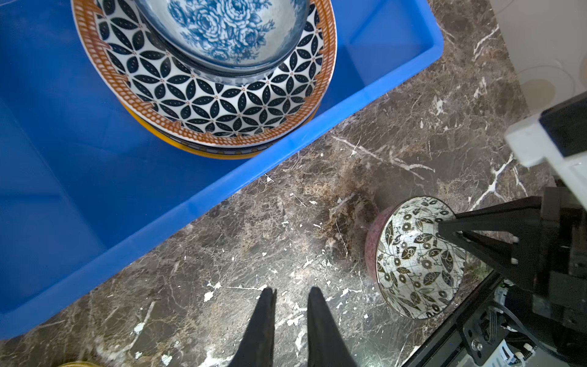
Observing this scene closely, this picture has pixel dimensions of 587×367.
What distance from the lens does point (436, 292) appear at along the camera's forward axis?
230 millimetres

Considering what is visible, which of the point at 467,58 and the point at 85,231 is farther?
the point at 467,58

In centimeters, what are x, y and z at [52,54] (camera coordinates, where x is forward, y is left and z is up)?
(18.1, 21.0, 10.7)

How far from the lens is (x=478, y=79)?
0.346 m

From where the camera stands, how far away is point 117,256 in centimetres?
11.1

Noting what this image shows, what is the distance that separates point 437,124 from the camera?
315 millimetres

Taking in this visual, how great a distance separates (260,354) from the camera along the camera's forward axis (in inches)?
2.38

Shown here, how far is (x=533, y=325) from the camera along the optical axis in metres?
0.282

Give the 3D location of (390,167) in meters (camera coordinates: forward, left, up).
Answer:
(0.286, -0.138, 0.020)

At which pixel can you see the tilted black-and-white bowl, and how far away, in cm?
(416, 254), 25.5 cm

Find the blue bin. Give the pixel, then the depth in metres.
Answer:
(63, 159), 0.179 metres

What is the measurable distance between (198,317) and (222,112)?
192 mm

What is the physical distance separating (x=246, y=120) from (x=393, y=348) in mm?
326

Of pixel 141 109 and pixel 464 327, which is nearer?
pixel 141 109

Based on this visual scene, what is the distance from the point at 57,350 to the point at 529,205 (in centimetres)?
42.7

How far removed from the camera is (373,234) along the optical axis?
0.225 metres

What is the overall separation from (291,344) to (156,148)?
24.5 centimetres

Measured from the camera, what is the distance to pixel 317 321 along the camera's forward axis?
0.072 metres

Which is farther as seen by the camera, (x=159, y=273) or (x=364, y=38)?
(x=364, y=38)
